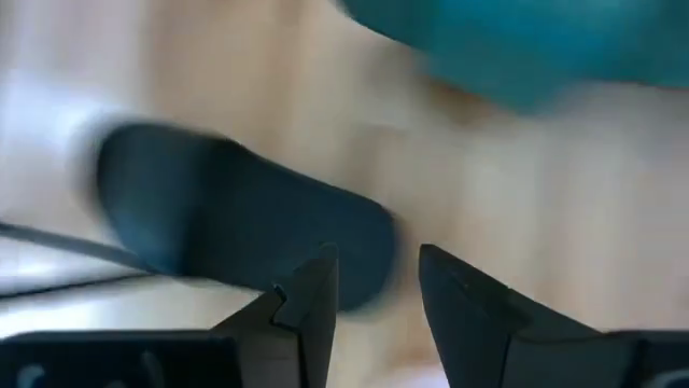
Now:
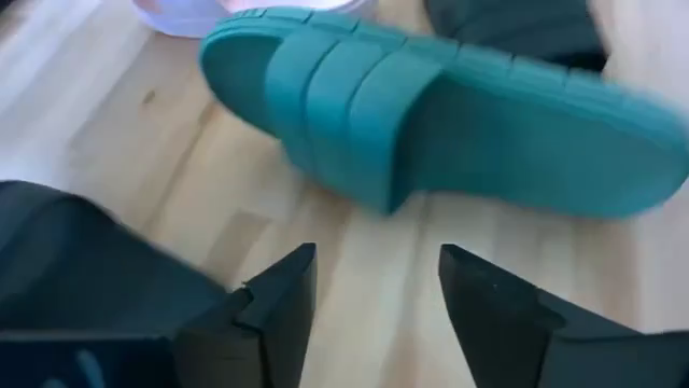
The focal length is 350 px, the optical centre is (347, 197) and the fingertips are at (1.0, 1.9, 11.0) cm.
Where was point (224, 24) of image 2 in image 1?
out of view
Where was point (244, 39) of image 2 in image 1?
out of view
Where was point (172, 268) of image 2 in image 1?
[316, 191]
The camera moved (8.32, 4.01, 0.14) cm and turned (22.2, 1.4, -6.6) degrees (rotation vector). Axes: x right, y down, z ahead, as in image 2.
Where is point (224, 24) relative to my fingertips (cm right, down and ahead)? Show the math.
In image 1: out of view, so can't triangulate
Depth ≈ 18.5 cm
Right of the camera ≈ -6.6 cm
Down from the camera ≈ -9.3 cm
From the fingertips = (right, down, depth) - fingertips = (-6.6, -9.3, 18.5) - (1.0, 1.9, 11.0) = (-7.6, -11.2, 7.5) cm
Would closing now pinch that exact spot? no
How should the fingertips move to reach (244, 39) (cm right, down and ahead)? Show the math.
In image 1: out of view, so can't triangulate
Depth ≈ 18.0 cm
Right of the camera = (x - centre x) × depth / focal length = (244 - 347) × 18.0 / 350 = -5.3 cm
Down from the camera = (y - centre y) × depth / focal length = (39 - 197) × 18.0 / 350 = -8.1 cm
From the fingertips = (right, down, depth) - fingertips = (-5.3, -8.1, 18.0) - (1.0, 1.9, 11.0) = (-6.3, -10.0, 7.0) cm
Would closing now pinch that exact spot? no
